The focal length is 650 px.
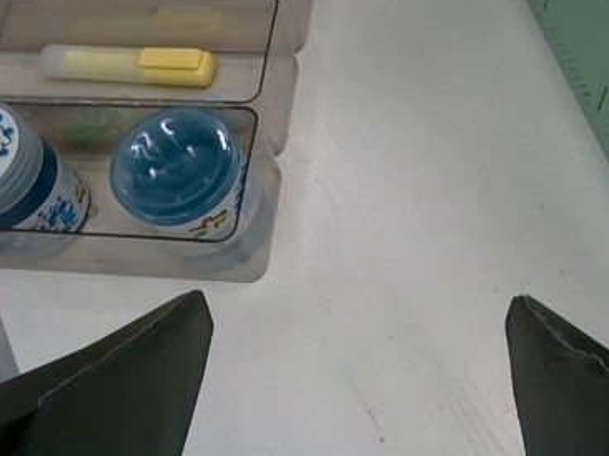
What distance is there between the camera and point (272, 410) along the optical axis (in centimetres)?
34.1

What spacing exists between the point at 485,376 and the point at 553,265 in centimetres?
7.2

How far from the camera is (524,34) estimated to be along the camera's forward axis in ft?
1.335

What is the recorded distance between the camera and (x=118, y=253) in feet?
1.172

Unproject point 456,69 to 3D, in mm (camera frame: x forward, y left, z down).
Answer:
(405, -96, -100)

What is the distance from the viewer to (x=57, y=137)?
1.346 feet

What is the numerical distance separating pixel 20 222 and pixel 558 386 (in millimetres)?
328

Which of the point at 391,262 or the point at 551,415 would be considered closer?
the point at 551,415

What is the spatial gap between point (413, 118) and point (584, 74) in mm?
103

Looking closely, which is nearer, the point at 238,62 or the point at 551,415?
the point at 551,415

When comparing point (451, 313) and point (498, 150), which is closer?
point (451, 313)

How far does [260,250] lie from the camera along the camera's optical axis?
36.4 centimetres

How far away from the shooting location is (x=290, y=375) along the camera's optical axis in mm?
346

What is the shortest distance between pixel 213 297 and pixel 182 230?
0.063 m

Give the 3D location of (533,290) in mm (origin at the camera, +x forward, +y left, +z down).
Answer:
(338, -123, 34)

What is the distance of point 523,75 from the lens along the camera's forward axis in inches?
15.51

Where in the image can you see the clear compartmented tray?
(288, 80)

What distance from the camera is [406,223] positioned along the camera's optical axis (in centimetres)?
36.9
